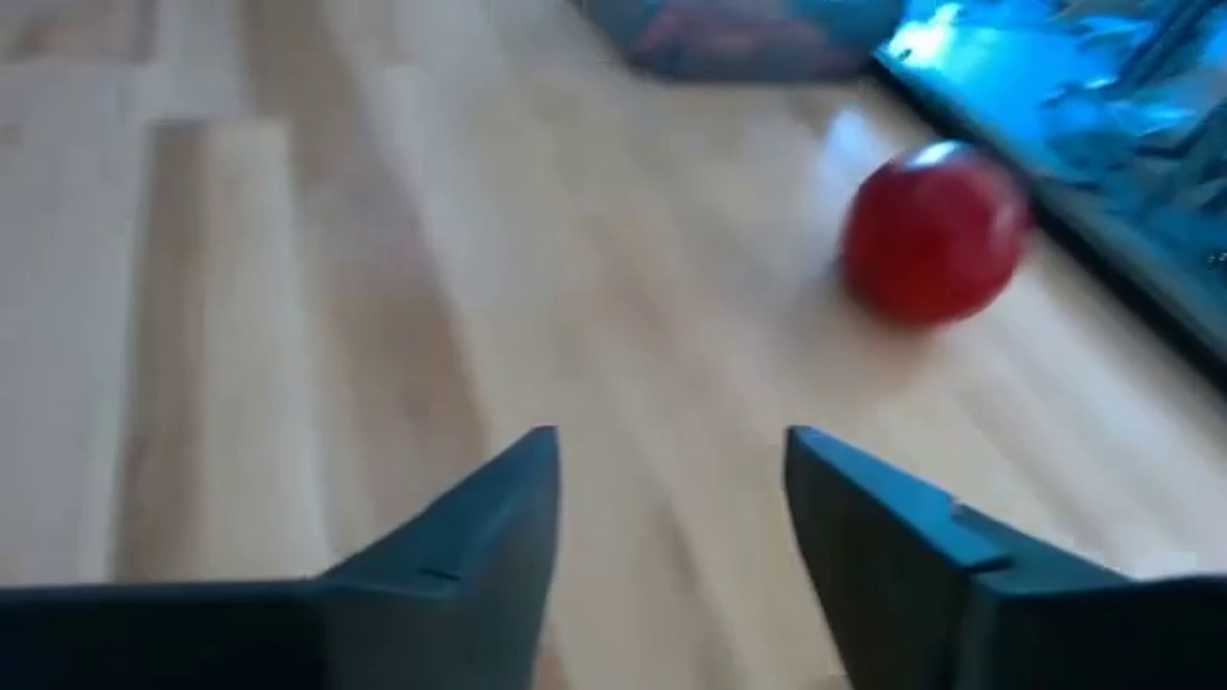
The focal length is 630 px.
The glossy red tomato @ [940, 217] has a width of 6.5 cm.
